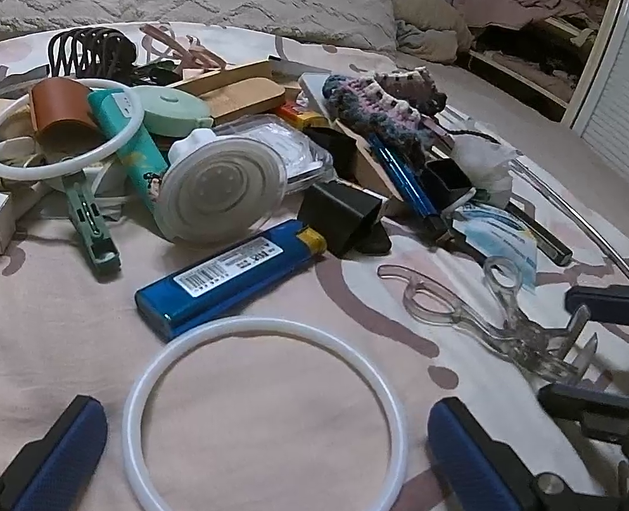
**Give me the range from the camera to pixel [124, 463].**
7.8 centimeters

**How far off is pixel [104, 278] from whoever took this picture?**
12.5 centimeters

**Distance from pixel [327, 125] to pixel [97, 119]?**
13.6 centimeters

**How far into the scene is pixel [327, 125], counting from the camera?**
23.4 centimeters

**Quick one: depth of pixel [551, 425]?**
12.2 centimeters

